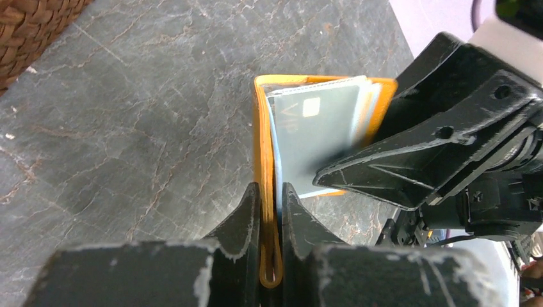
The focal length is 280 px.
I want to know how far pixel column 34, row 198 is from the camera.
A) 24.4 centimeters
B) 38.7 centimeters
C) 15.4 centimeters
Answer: C
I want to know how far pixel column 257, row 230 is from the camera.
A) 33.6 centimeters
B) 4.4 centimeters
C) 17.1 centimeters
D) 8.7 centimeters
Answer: D
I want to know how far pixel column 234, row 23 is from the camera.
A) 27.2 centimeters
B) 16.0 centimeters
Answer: A
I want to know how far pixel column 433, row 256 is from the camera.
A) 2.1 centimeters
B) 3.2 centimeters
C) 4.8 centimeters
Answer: B
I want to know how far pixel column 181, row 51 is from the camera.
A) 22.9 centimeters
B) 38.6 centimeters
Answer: A
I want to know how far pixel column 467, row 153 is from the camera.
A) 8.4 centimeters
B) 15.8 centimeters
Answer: B
